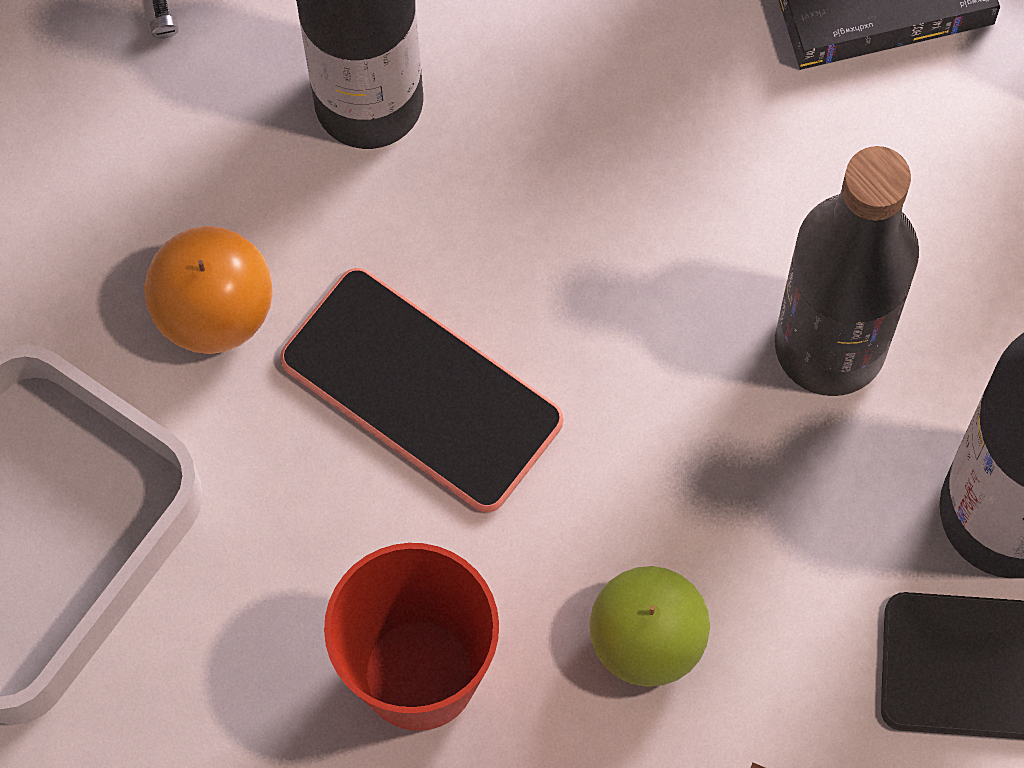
I want to know how far the cup @ 412,633 is from the camera. Answer in cm. Leave out the unit.
Answer:
155
quick q: the bottle @ 849,278 under 100 centimetres from the cam? Return a boolean.
Answer:
false
How far is the phone @ 422,389 from where the picture was taken (cm)? Leave out the unit.
Answer:
158
From where this photo was taken, how far away is the point at 341,337 (cm)? Leave out the unit.
Answer:
159
More than 70 centimetres between the camera and the point at 389,692? Return a boolean.
Answer:
true
Checking: how far is the point at 886,9 from my camera right now (cm)? Leave out the unit.
Answer:
163
